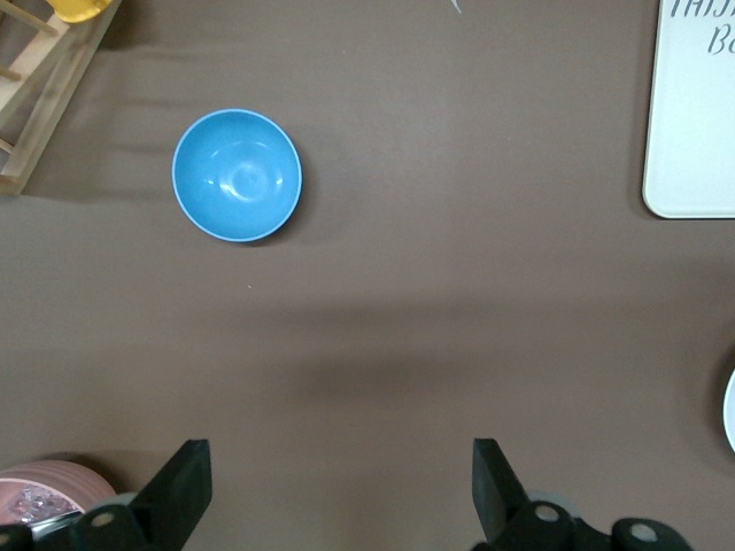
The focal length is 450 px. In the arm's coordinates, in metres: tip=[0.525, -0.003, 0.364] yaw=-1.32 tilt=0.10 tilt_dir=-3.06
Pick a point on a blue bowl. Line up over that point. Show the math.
Blue bowl: pixel (236, 175)
Going straight down, the gripper lands at: (368, 274)
Offset right in the image ≈ -0.145 m
Offset up in the image ≈ 0.118 m
Image right, in the arm's axes = (cos(yaw), sin(yaw)) = (cos(-1.32), sin(-1.32)) = (0.248, -0.969)
Image up, in the arm's axes = (-sin(yaw), cos(yaw)) = (0.969, 0.248)
Move = offset right × image right + offset up × image up = -0.145 × (0.248, -0.969) + 0.118 × (0.969, 0.248) = (0.078, 0.170) m
Target = tip + move = (0.525, -0.003) + (0.078, 0.170) = (0.603, 0.167) m
Distance to move = √(0.078² + 0.170²) = 0.187 m
Lined up already (within 0.02 m)? 0.187 ≥ 0.02, so no
